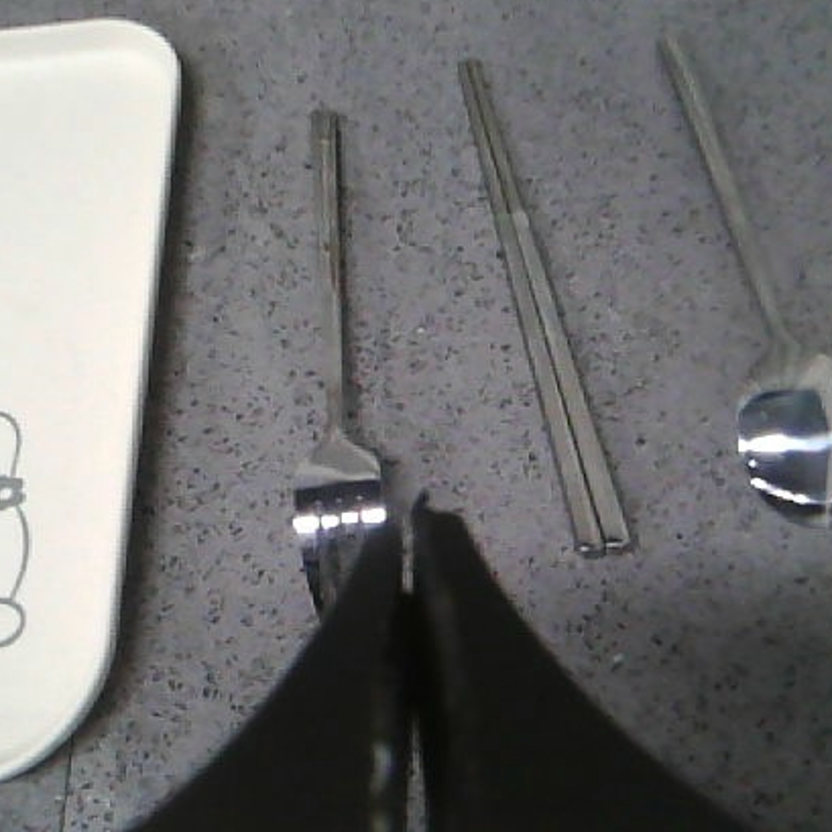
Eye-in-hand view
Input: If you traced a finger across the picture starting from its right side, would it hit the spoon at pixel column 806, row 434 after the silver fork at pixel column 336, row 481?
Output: no
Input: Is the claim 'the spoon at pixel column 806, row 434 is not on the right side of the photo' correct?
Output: no
